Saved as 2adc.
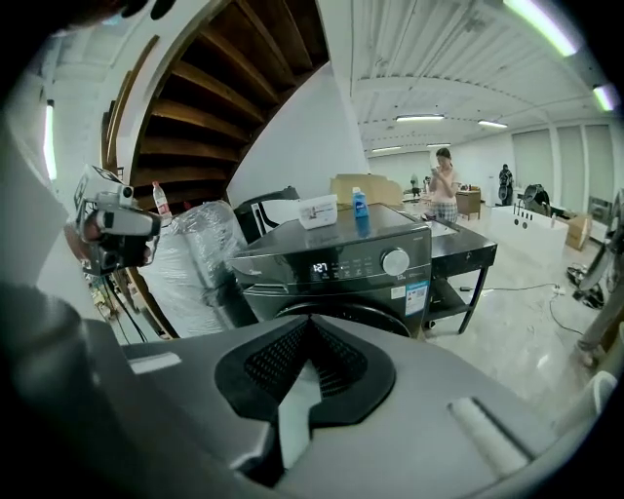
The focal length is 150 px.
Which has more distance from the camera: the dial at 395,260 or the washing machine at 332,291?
the washing machine
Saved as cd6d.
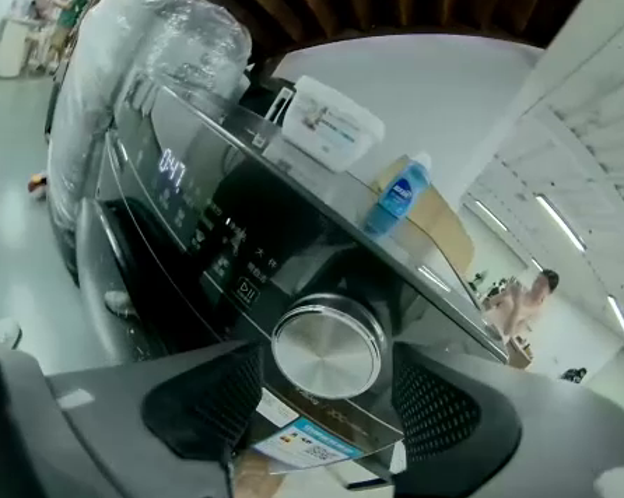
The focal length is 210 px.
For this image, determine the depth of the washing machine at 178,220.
6.0 inches
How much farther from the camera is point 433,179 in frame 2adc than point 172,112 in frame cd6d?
54.1 inches
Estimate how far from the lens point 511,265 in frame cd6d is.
160.5 inches
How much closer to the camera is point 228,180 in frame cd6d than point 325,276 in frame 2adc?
9.3 inches
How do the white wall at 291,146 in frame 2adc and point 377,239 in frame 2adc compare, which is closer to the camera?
point 377,239 in frame 2adc
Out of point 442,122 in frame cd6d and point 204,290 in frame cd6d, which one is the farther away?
point 442,122 in frame cd6d
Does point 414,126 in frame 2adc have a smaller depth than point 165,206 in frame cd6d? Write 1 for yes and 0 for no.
0
